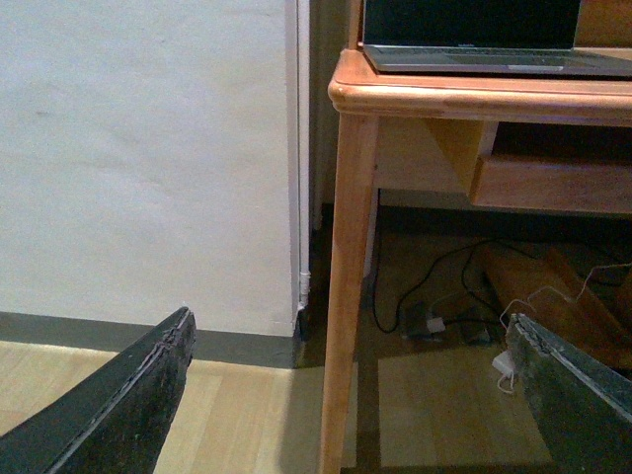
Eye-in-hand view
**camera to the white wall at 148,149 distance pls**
Around 0.706 m

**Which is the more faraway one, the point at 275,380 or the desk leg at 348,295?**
The point at 275,380

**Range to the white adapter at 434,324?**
Around 1.104 m

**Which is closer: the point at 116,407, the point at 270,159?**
The point at 116,407

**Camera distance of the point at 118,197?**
Around 0.762 m

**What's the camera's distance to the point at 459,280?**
Around 1.319 m

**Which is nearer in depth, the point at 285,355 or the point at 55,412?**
The point at 55,412

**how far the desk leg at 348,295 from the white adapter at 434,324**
Around 0.708 m

